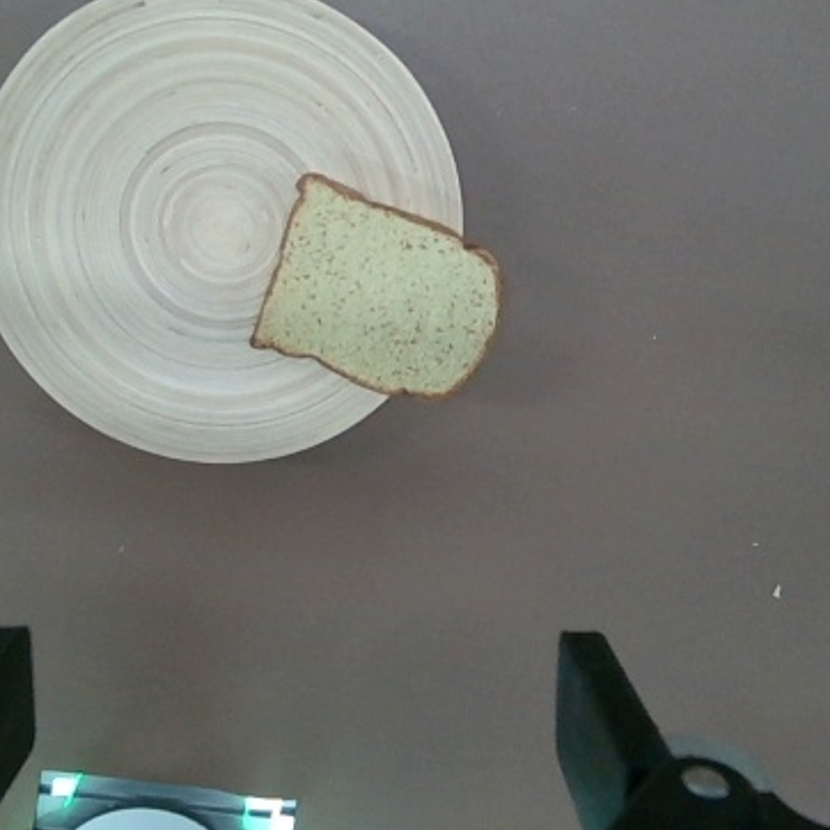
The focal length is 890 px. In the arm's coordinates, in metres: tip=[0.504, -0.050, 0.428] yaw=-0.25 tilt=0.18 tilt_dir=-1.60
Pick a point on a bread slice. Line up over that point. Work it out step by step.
Bread slice: pixel (381, 292)
Going straight down, the gripper lands at: (313, 249)
Error right in the picture ≈ 0.041 m
Error up in the picture ≈ -0.026 m
Picture right, in the arm's axes = (cos(yaw), sin(yaw)) = (cos(-0.25), sin(-0.25)) = (0.969, -0.247)
Picture up, in the arm's axes = (-sin(yaw), cos(yaw)) = (0.247, 0.969)
Move = error right * picture right + error up * picture up = 0.041 * (0.969, -0.247) + (-0.026) * (0.247, 0.969) = (0.033, -0.035) m
Target = tip + move = (0.504, -0.050) + (0.033, -0.035) = (0.537, -0.085) m
Length of the move = sqrt(0.033^2 + (-0.035)^2) = 0.048 m
Lined up before moving (within 0.02 m)? 0.048 >= 0.02, so no
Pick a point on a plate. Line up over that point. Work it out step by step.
Plate: pixel (147, 143)
Going straight down, the gripper lands at: (313, 249)
Error right in the picture ≈ -0.101 m
Error up in the picture ≈ 0.064 m
Picture right, in the arm's axes = (cos(yaw), sin(yaw)) = (cos(-0.25), sin(-0.25)) = (0.969, -0.247)
Picture up, in the arm's axes = (-sin(yaw), cos(yaw)) = (0.247, 0.969)
Move = error right * picture right + error up * picture up = -0.101 * (0.969, -0.247) + 0.064 * (0.247, 0.969) = (-0.082, 0.087) m
Target = tip + move = (0.504, -0.050) + (-0.082, 0.087) = (0.422, 0.037) m
Length of the move = sqrt((-0.082)^2 + 0.087^2) = 0.120 m
Lined up before moving (within 0.02 m)? 0.120 >= 0.02, so no
